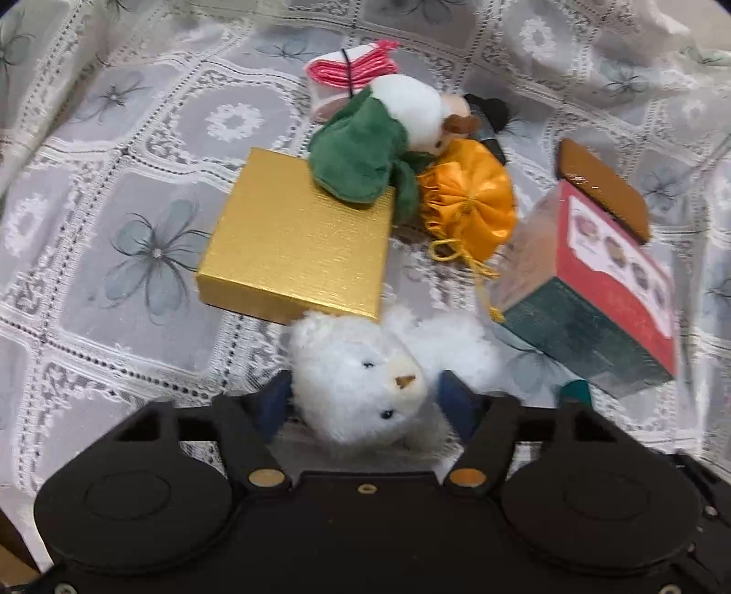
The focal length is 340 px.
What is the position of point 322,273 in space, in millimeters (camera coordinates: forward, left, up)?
(155, 21, 10)

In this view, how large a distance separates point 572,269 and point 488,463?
0.14 meters

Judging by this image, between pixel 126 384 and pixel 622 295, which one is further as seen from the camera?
pixel 622 295

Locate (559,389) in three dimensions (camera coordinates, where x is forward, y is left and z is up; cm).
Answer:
(19.9, -13.0, -6.3)

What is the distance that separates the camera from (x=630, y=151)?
301 mm

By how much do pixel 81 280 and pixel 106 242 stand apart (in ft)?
0.09

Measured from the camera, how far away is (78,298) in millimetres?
140

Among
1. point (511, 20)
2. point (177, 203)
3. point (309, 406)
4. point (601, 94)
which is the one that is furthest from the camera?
point (601, 94)

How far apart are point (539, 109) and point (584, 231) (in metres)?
0.22

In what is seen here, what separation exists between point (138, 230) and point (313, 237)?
0.361 feet

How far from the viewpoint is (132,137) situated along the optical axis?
0.18 meters

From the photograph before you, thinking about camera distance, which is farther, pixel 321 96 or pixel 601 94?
pixel 601 94

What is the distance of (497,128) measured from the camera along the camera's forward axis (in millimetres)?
302

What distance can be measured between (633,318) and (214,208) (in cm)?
26.8

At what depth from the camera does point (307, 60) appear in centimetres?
28.5

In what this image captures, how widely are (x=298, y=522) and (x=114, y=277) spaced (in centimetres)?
17.2

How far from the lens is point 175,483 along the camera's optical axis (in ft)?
0.17

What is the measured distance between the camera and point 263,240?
15.1cm

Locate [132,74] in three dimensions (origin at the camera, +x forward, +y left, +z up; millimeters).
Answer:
(208, 221, 208)

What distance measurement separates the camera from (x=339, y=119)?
0.17 meters

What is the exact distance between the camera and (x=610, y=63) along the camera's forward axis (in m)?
0.24

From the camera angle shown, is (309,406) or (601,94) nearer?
(309,406)

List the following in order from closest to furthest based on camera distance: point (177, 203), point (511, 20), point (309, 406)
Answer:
1. point (309, 406)
2. point (177, 203)
3. point (511, 20)
